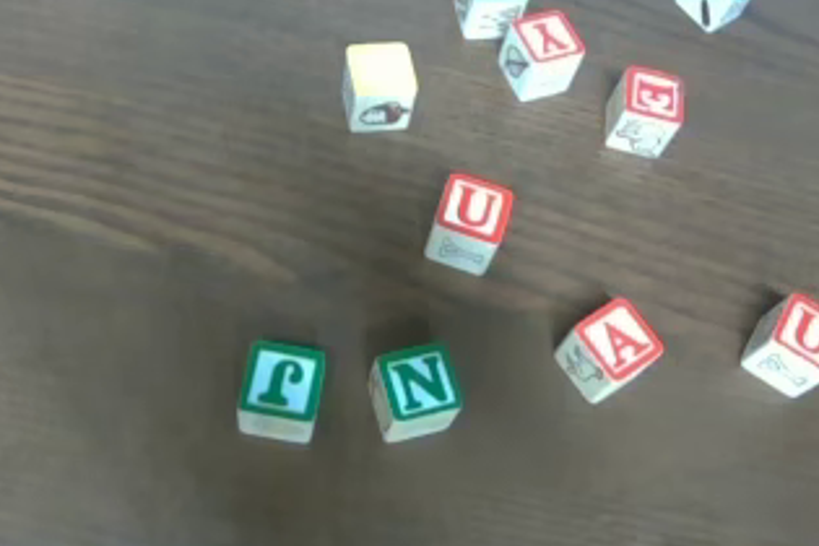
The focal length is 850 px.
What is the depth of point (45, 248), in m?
0.372
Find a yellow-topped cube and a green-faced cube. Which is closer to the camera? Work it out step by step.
Yellow-topped cube: at (378, 81), depth ≈ 40.0 cm
Green-faced cube: at (279, 396), depth ≈ 32.6 cm
Depths: 32.6 < 40.0
Answer: green-faced cube
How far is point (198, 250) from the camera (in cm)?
38.1
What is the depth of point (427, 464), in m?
0.353
